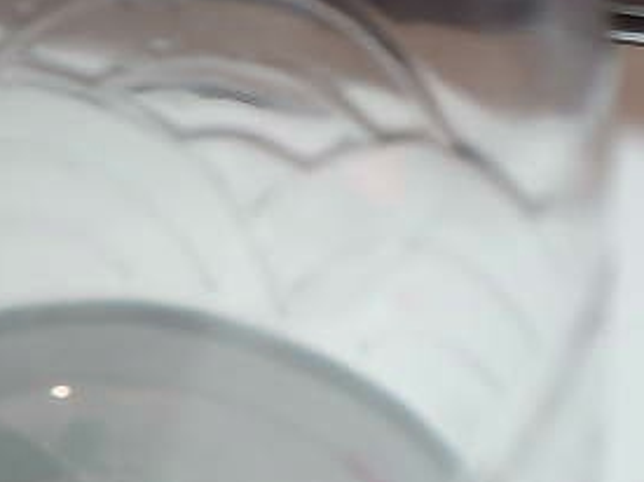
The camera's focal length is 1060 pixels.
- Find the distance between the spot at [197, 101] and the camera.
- Roughly 54.4 cm.
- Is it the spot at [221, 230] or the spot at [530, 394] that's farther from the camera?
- That would be the spot at [221, 230].
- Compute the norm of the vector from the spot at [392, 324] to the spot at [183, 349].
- About 9.2 cm apart.
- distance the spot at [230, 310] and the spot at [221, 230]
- Looks like 5.1 cm.
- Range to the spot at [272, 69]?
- Roughly 57.5 cm.
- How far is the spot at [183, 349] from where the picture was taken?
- It's 42.0 cm away.
